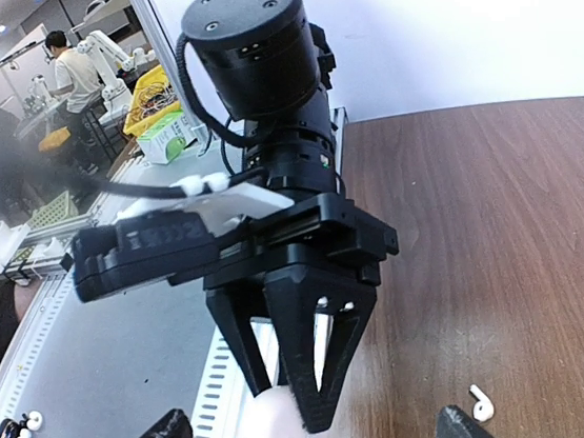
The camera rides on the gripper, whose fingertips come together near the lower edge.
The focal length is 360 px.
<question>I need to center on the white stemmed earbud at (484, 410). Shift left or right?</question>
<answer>right</answer>
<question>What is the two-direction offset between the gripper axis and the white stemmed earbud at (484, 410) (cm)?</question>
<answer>right: 13.7, then down: 13.0</answer>
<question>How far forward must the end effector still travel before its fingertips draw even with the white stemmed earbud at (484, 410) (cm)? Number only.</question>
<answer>10.0</answer>
